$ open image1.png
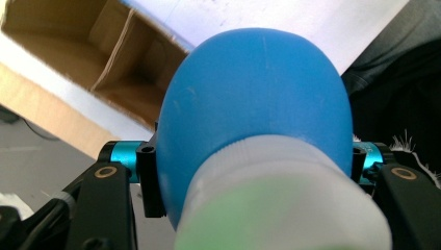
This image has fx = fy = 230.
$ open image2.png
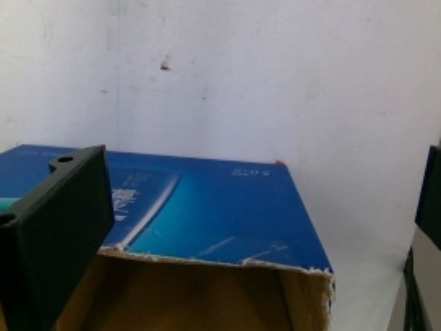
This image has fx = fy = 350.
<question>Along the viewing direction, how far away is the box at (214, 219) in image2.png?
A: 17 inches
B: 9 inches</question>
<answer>B: 9 inches</answer>
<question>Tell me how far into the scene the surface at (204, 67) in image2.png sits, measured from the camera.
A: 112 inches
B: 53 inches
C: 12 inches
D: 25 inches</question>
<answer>C: 12 inches</answer>
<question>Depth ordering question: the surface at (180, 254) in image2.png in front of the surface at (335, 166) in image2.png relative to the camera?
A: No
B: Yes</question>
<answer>B: Yes</answer>
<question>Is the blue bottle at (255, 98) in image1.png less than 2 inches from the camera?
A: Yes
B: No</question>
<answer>B: No</answer>
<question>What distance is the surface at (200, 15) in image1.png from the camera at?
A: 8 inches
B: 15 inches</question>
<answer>B: 15 inches</answer>
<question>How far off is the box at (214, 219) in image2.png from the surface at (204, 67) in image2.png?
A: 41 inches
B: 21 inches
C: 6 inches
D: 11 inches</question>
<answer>C: 6 inches</answer>
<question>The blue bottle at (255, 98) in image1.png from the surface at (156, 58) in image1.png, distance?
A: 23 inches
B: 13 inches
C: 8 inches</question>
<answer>B: 13 inches</answer>
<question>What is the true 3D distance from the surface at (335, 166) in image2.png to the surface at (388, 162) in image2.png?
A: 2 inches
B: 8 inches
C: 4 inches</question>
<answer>A: 2 inches</answer>
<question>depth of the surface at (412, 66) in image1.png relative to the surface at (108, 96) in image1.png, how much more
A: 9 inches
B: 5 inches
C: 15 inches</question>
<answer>A: 9 inches</answer>
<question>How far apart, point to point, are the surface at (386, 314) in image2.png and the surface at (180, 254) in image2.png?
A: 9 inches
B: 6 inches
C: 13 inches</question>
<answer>C: 13 inches</answer>
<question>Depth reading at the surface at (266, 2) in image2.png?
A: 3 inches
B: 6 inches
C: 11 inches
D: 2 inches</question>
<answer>C: 11 inches</answer>
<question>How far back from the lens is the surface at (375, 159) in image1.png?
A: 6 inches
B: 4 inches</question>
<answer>B: 4 inches</answer>
